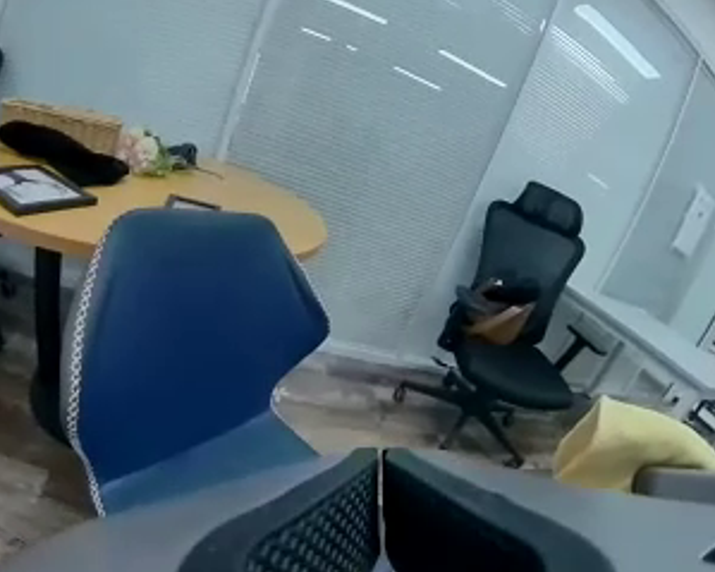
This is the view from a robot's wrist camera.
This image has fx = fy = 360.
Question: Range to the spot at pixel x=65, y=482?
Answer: about 71.9 cm

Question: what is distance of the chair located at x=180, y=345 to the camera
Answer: about 45.9 cm

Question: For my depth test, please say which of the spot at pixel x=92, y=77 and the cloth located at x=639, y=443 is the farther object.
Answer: the spot at pixel x=92, y=77

